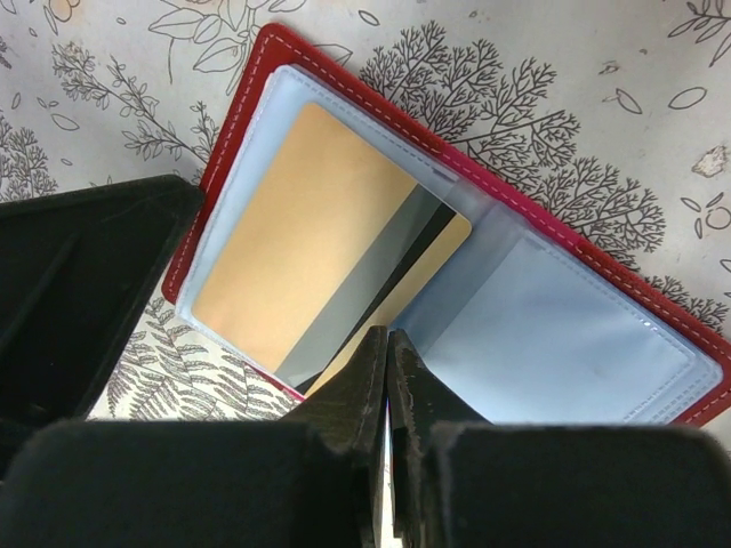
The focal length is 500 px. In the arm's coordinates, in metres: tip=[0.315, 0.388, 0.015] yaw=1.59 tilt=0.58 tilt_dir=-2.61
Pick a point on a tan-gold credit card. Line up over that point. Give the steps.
Tan-gold credit card: pixel (340, 210)
Spot straight below the gripper: (396, 327)
Gap right in the image ≈ -0.012 m
Gap up in the image ≈ 0.040 m
Image right, in the arm's axes = (cos(yaw), sin(yaw)) = (cos(1.59), sin(1.59)) = (-0.019, 1.000)
Image up, in the arm's axes = (-sin(yaw), cos(yaw)) = (-1.000, -0.019)
Move = gap right × image right + gap up × image up = -0.012 × (-0.019, 1.000) + 0.040 × (-1.000, -0.019) = (-0.040, -0.013) m
Goal = tip + move = (0.315, 0.388) + (-0.040, -0.013) = (0.275, 0.375) m
Distance to move = √((-0.040)² + (-0.013)²) = 0.042 m
Lined up before the move (within 0.02 m)? 0.042 ≥ 0.02, so no
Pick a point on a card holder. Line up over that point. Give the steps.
Card holder: pixel (548, 337)
Spot straight below the gripper: (396, 327)
Gap right in the image ≈ 0.046 m
Gap up in the image ≈ 0.006 m (as if seen from straight overhead; perspective puts the point's pixel below the landing spot)
Image right, in the arm's axes = (cos(yaw), sin(yaw)) = (cos(1.59), sin(1.59)) = (-0.019, 1.000)
Image up, in the arm's axes = (-sin(yaw), cos(yaw)) = (-1.000, -0.019)
Move = gap right × image right + gap up × image up = 0.046 × (-0.019, 1.000) + 0.006 × (-1.000, -0.019) = (-0.007, 0.046) m
Goal = tip + move = (0.315, 0.388) + (-0.007, 0.046) = (0.308, 0.434) m
Distance to move = √((-0.007)² + 0.046²) = 0.047 m
Lined up before the move (within 0.02 m)? 0.047 ≥ 0.02, so no
